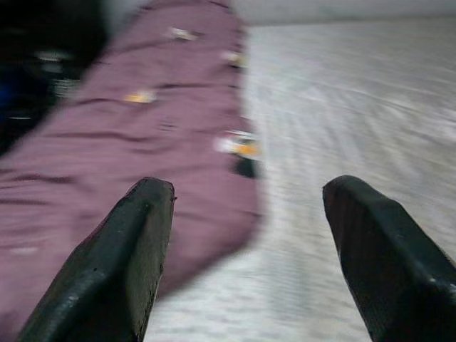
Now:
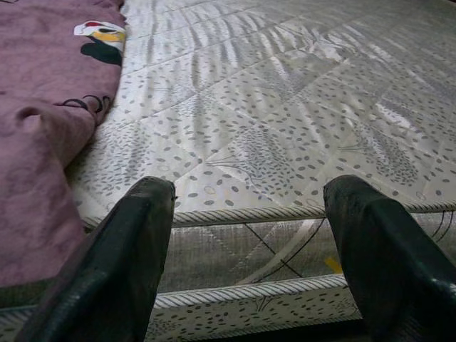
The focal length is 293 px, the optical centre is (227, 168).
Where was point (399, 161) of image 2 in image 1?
out of view
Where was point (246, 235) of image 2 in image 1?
out of view
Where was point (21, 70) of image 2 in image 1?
[202, 200]
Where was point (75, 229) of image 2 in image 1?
out of view
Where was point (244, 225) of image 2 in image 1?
out of view
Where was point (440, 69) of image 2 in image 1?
out of view
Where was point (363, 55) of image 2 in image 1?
out of view
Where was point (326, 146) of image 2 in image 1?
out of view
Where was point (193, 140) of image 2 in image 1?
hidden
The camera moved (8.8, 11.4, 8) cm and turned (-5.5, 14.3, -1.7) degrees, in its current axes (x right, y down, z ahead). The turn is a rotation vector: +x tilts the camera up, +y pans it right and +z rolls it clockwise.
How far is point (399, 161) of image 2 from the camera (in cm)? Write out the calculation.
In image 1: out of view, so can't triangulate
Estimated depth ≈ 33.9 cm
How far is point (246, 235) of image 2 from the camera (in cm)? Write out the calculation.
In image 1: out of view, so can't triangulate
Estimated depth ≈ 25.0 cm
